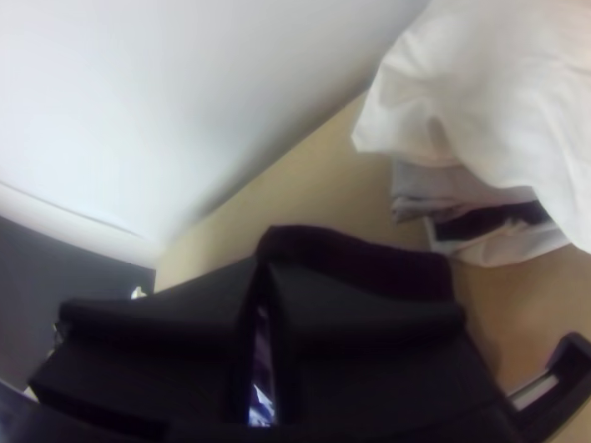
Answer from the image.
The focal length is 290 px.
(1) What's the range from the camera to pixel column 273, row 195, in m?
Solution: 0.496 m
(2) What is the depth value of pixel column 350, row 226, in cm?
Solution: 35.1 cm
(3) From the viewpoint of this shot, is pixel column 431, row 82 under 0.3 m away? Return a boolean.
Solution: True
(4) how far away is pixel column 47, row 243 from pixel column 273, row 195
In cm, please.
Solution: 170.8 cm
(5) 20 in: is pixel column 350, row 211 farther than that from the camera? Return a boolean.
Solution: False
